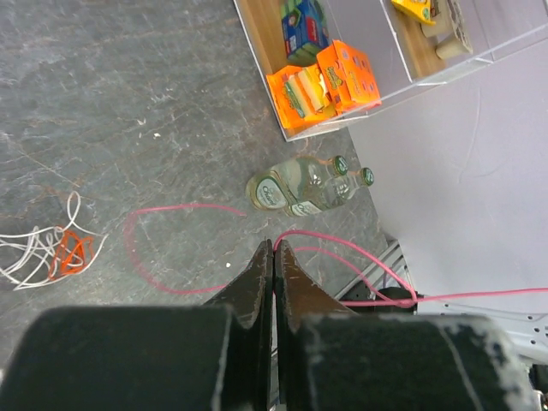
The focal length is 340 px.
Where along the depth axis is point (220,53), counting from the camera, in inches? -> 22.1 in
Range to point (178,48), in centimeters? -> 50.1 cm
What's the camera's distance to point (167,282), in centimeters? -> 41.4 cm
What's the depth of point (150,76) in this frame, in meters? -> 0.456 m
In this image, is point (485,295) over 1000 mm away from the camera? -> Nope
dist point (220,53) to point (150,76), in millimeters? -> 152 mm
